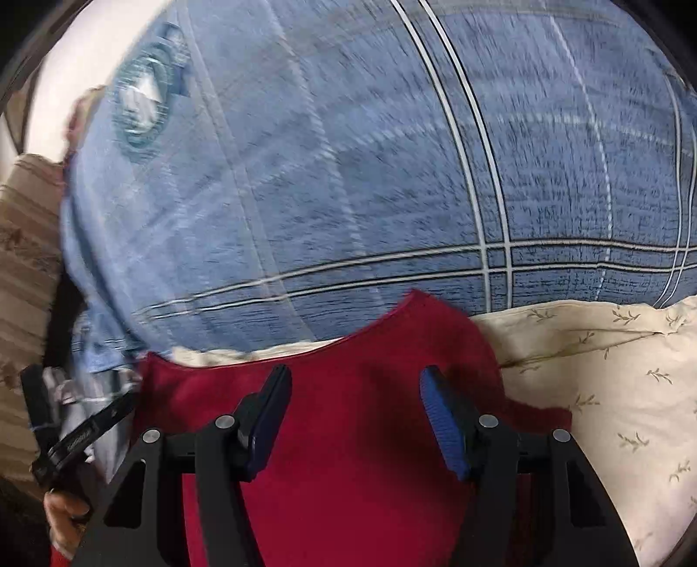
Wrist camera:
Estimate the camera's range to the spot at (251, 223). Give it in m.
About 0.179 m
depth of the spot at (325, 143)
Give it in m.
About 0.135 m
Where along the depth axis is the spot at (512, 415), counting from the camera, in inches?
About 4.9 in
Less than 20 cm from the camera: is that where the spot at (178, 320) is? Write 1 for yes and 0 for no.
0
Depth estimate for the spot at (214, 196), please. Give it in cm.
About 17.8 cm
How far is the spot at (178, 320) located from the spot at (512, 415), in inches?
About 13.3 in
